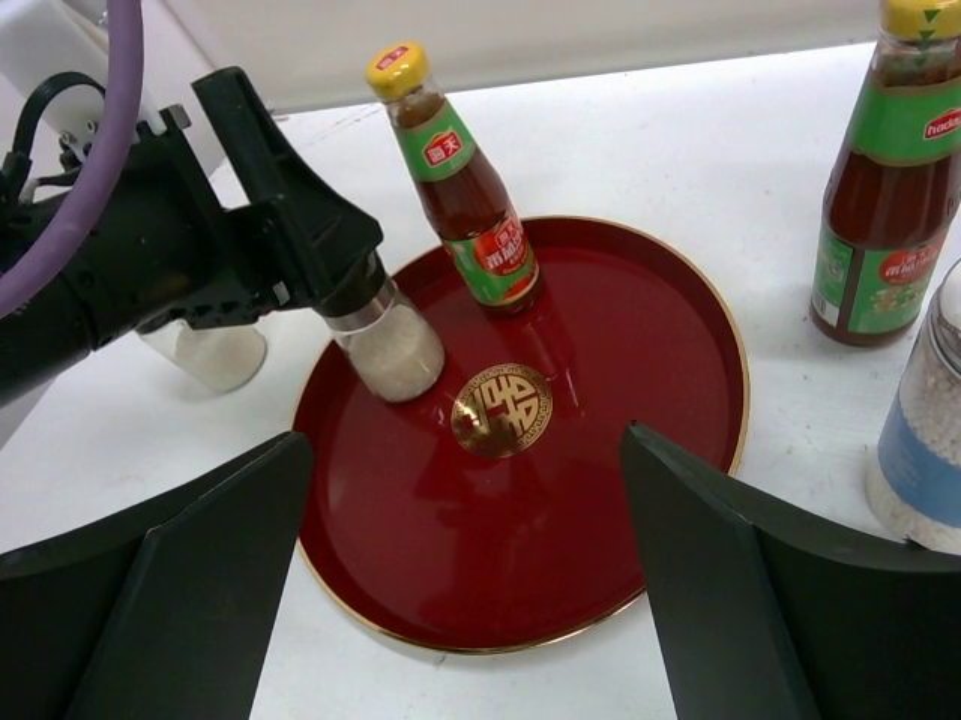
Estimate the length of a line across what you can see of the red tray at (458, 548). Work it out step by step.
Real span ≈ 29.5 cm
Edges: (369, 625), (653, 240)
Span in pixels = sqrt((653 - 369)^2 + (625 - 240)^2) = 478 px
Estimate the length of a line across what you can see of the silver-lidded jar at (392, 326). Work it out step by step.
Real span ≈ 5.6 cm
Edges: (349, 358), (417, 308)
Span in pixels = sqrt((417 - 349)^2 + (358 - 308)^2) = 84 px
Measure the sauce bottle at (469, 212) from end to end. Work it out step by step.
Real span ≈ 18.6 cm
Edges: (394, 45), (515, 312)
Span in pixels = sqrt((515 - 394)^2 + (312 - 45)^2) = 293 px
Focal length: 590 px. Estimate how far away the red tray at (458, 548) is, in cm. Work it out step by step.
Depth = focal length * real span / span in pixels = 590 * 29.5 / 478 = 36.4 cm
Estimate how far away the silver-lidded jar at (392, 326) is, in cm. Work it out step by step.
Depth = focal length * real span / span in pixels = 590 * 5.6 / 84 = 39.3 cm
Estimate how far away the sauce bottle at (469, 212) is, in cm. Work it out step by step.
Depth = focal length * real span / span in pixels = 590 * 18.6 / 293 = 37.5 cm
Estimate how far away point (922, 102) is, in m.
0.212
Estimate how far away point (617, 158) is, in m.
0.486
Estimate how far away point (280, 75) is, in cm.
77.0
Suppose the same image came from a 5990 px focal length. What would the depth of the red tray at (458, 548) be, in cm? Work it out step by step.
Depth = focal length * real span / span in pixels = 5990 * 29.5 / 478 = 369.7 cm
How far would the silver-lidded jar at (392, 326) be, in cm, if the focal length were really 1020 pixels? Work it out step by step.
Depth = focal length * real span / span in pixels = 1020 * 5.6 / 84 = 68.0 cm
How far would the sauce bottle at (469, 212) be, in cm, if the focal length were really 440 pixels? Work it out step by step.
Depth = focal length * real span / span in pixels = 440 * 18.6 / 293 = 27.9 cm
